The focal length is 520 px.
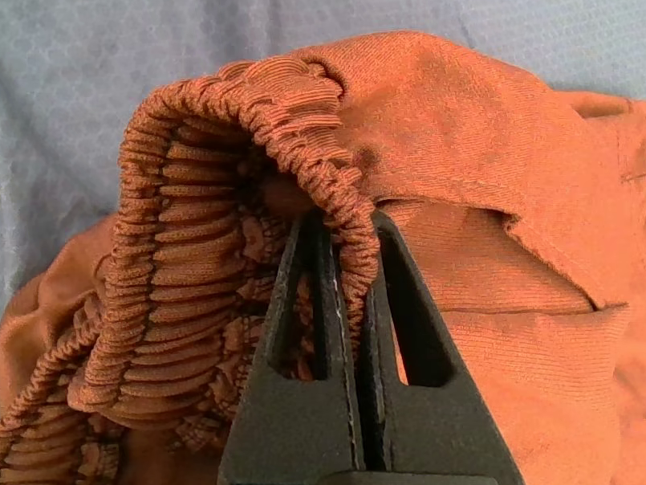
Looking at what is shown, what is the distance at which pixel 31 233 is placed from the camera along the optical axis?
18.9cm

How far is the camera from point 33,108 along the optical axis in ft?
0.632

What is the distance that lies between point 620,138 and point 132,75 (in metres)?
0.266

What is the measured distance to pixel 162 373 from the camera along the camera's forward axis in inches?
5.33

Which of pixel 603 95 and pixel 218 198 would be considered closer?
pixel 218 198

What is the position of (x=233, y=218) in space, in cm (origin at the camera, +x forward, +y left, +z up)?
(13.5, 2.3, 0.6)

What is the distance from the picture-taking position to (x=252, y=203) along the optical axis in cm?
13.8

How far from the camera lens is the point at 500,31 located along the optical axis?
0.304 meters

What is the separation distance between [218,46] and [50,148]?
86 millimetres

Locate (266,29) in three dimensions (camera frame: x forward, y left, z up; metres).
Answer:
(0.243, 0.027, 0.101)

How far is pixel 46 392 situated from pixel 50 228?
0.075m

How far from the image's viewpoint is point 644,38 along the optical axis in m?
0.357

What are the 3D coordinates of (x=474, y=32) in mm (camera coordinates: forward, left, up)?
(297, -85, 119)

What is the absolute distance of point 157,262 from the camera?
0.127 meters

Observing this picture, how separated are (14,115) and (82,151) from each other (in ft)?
0.088

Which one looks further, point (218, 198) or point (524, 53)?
point (524, 53)

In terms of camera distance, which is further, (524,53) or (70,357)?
(524,53)

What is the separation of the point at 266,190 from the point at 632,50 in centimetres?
32.8

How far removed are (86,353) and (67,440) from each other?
2.9 cm

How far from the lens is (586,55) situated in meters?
0.332

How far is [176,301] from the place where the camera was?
0.428 feet
